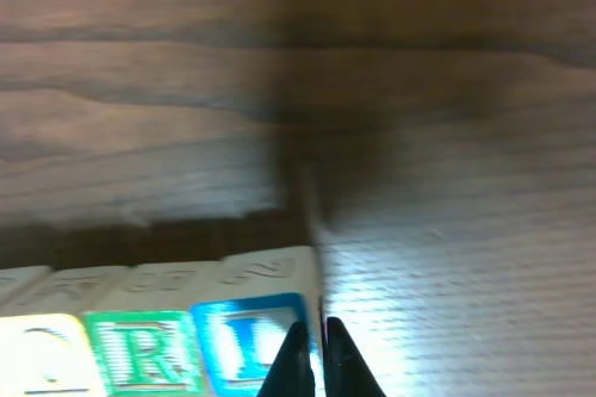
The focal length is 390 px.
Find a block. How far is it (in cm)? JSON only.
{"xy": [138, 322], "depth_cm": 10.1}
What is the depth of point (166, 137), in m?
0.12
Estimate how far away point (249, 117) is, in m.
0.11
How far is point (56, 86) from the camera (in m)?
0.12
